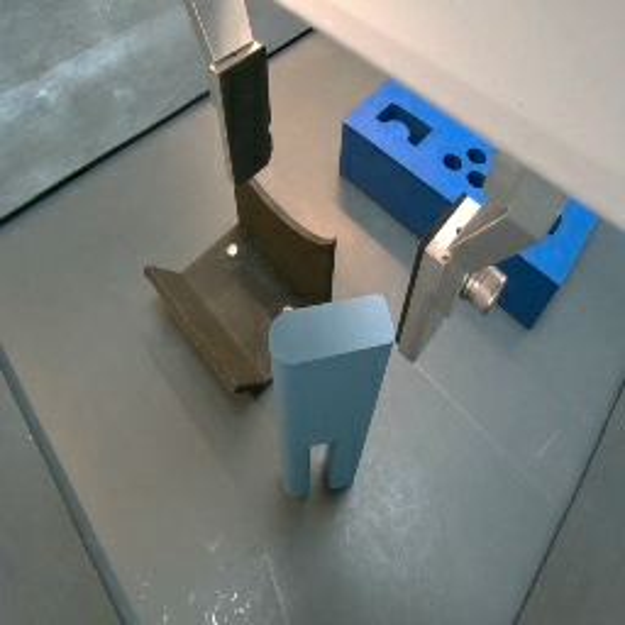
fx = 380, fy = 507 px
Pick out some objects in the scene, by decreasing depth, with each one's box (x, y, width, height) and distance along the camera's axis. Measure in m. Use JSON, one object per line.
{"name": "blue block with holes", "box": [339, 81, 257, 246], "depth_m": 0.362}
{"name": "dark brown metal bracket", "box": [144, 181, 193, 212], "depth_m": 0.340}
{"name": "light blue block", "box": [269, 295, 127, 203], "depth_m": 0.160}

